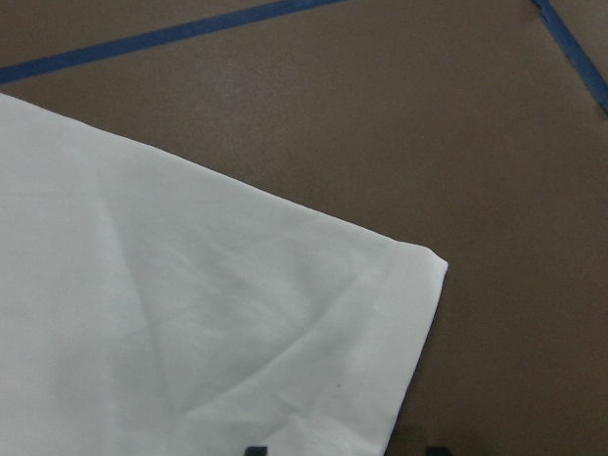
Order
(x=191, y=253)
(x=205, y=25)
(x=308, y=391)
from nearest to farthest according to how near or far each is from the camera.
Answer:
(x=308, y=391), (x=191, y=253), (x=205, y=25)

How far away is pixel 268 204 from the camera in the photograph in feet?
0.647

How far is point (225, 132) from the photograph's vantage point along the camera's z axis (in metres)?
0.211

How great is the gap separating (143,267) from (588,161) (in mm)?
201

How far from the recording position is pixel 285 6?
0.785 ft

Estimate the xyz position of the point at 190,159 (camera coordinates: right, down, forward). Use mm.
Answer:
(-52, -31, 206)

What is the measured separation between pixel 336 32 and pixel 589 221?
150mm

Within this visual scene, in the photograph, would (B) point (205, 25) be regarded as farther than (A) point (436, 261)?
Yes

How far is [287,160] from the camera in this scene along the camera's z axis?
0.673ft

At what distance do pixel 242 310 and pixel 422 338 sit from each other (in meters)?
0.071

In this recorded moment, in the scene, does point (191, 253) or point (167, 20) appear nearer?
point (191, 253)

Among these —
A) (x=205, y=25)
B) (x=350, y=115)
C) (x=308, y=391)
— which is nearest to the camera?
(x=308, y=391)

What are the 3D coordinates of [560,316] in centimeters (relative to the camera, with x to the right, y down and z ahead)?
(10.2, 3.5, 17.8)

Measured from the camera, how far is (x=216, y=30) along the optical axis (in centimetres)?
23.4

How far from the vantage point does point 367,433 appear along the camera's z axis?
0.162 m

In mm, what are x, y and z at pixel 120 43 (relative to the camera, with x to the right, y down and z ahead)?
(-94, -94, 231)

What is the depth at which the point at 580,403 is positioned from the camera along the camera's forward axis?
0.167 metres

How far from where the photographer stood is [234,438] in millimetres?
163

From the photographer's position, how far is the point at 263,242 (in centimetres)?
19.0

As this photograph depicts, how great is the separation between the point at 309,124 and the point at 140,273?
0.329ft

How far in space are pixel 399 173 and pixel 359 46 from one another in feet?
0.244

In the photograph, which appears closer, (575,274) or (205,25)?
(575,274)

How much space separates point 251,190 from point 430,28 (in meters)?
0.128
